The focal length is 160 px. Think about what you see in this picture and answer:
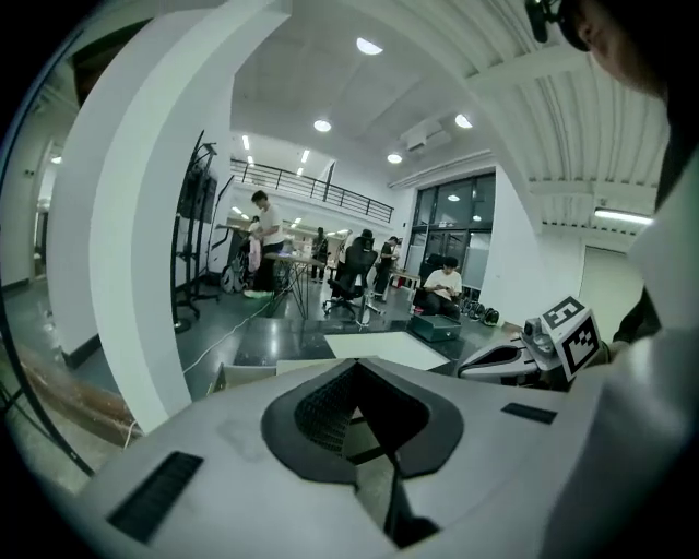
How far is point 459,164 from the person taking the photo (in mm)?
4412

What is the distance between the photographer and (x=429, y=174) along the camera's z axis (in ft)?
18.13

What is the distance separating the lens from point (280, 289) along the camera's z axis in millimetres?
2891

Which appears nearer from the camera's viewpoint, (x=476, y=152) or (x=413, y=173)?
(x=476, y=152)

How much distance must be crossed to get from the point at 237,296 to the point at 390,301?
126.52 inches

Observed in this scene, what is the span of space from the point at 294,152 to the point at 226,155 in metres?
4.79

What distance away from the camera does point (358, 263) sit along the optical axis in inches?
88.85

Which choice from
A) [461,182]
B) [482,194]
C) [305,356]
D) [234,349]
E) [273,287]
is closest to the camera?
[305,356]

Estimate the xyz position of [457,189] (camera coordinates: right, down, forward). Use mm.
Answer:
(3930, -3310, 5132)

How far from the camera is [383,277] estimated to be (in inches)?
145.94

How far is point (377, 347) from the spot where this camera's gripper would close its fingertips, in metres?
0.56

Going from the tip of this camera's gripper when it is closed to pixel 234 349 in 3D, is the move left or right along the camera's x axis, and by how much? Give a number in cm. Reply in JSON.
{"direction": "left", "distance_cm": 97.4}

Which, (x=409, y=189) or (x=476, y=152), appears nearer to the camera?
(x=476, y=152)

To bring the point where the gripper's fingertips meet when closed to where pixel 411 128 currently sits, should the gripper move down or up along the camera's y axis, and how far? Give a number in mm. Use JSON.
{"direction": "up", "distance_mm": 4881}

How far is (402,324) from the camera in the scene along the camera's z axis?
0.90m

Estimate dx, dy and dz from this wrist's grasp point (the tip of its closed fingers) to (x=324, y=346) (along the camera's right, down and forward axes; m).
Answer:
(-0.099, 0.180, 0.416)

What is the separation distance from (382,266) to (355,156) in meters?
5.51

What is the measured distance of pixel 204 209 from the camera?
1.45 m

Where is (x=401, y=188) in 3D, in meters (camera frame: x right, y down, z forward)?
(2.341, -4.252, 7.109)

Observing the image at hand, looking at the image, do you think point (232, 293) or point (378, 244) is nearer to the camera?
point (232, 293)

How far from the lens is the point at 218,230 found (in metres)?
2.36

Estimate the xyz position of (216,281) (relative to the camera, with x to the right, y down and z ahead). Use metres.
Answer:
(-2.297, 0.061, 2.341)

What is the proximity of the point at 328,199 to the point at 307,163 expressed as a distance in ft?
7.15

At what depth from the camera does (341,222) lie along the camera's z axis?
679.2 cm

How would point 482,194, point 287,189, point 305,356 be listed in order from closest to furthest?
1. point 305,356
2. point 482,194
3. point 287,189

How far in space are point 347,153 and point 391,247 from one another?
5209 mm

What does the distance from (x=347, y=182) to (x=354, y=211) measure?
1369mm
